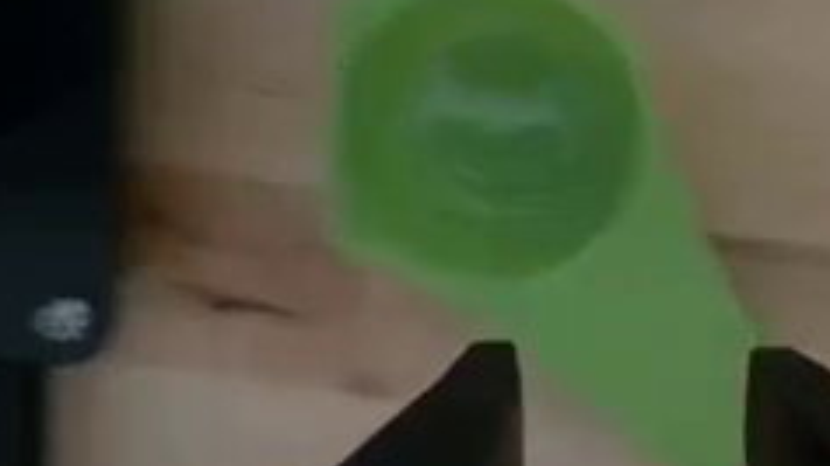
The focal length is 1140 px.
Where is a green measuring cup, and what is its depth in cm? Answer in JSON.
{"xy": [506, 183], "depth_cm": 21.6}
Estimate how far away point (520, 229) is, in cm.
21.6
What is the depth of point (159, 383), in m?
0.26
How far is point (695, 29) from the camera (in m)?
0.23
